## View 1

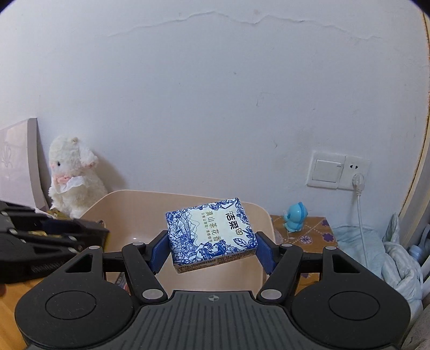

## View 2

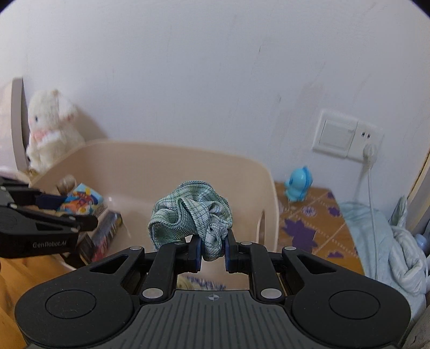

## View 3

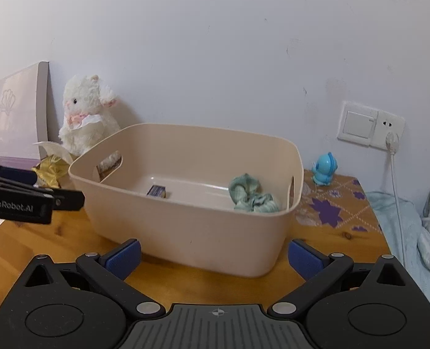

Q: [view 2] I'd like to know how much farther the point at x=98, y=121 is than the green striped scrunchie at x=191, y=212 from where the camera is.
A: 27.1 cm.
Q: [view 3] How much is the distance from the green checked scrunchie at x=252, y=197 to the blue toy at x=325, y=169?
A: 18.5 cm.
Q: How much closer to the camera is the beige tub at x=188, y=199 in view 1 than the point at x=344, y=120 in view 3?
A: 9.3 cm.
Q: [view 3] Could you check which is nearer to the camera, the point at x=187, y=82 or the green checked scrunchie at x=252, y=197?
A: The green checked scrunchie at x=252, y=197.
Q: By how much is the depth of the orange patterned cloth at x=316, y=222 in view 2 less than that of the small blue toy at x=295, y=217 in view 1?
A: 8.1 cm.
